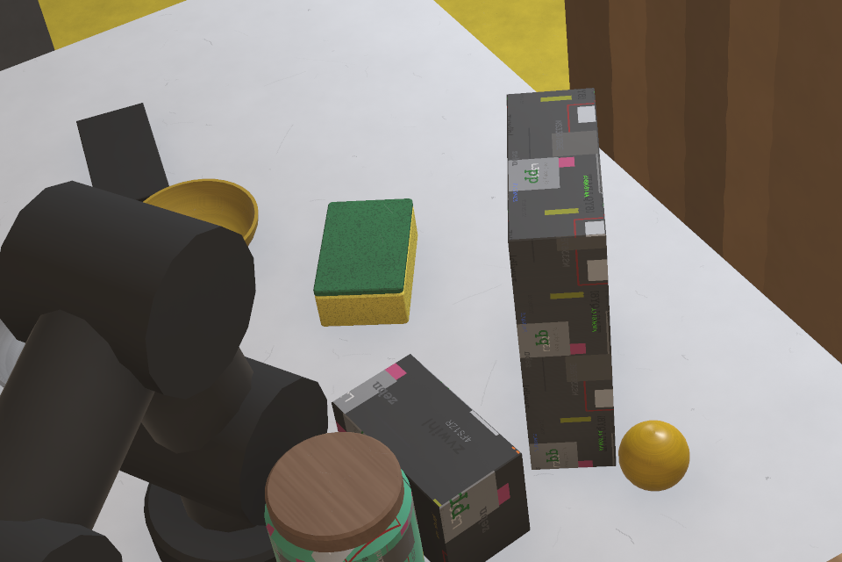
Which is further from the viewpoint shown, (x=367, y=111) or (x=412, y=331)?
(x=367, y=111)

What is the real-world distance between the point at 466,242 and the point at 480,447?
11.82 inches

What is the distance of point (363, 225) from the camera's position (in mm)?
1189

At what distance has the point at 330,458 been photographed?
89.2 cm

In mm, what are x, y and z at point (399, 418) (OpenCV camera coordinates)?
(-14, 90, 979)

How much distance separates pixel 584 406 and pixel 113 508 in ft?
1.122

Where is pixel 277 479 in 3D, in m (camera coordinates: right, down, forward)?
(-0.085, 0.117, 0.885)

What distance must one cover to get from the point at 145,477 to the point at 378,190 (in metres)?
0.403

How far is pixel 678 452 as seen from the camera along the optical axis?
0.984 meters

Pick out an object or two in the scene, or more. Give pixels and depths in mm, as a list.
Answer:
- ball (653, 455): 980 mm
- jar (341, 503): 866 mm

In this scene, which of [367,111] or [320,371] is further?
[367,111]

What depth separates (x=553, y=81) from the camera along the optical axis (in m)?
2.749

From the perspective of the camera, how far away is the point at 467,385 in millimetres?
1104

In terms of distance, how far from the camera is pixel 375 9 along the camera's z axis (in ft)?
4.895

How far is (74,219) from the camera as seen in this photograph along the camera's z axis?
0.819 m

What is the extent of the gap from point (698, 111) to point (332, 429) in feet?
2.370

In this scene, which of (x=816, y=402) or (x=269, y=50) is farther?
(x=269, y=50)

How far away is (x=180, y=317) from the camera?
805 millimetres
